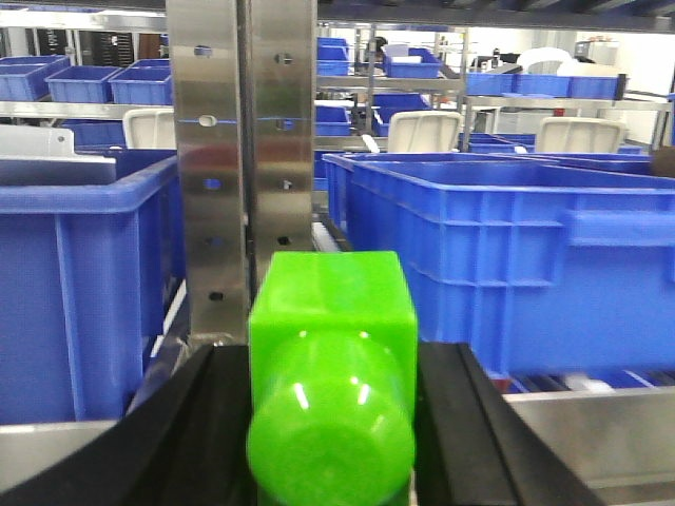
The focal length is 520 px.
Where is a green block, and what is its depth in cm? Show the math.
Position in the image: (333, 324)
Edges: (252, 377), (415, 380)
Apparent span = √((415 − 252)² + (380 − 377)²) = 163 px
Physical span ≈ 2.8 cm
Depth = focal length × physical span / apparent span = 520 × 2.8 / 163 = 8.9 cm
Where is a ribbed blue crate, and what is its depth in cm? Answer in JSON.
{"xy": [88, 250], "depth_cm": 34.3}
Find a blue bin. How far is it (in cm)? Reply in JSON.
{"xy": [538, 264], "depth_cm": 43.2}
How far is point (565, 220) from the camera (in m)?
0.41
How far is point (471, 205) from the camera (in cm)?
41.5
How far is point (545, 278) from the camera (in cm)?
43.7
